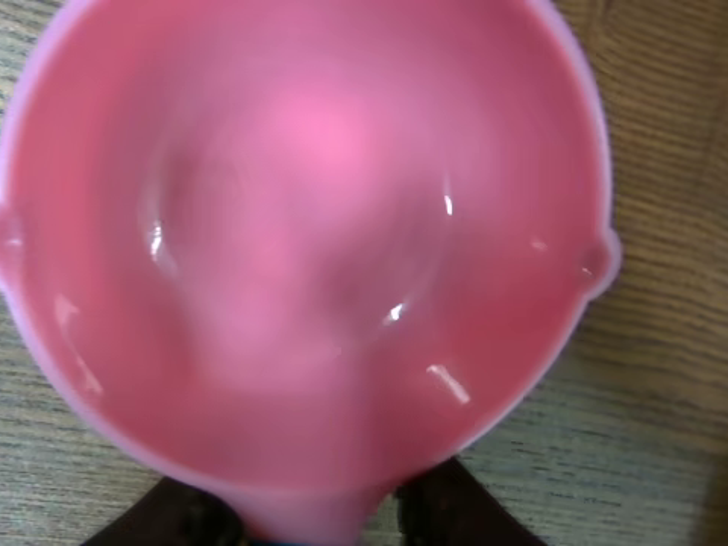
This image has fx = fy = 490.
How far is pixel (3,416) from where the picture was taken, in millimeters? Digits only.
87
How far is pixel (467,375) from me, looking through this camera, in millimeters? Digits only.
79
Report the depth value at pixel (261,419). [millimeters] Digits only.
78
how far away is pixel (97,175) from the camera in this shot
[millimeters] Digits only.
73
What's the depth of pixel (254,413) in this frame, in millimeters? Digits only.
79
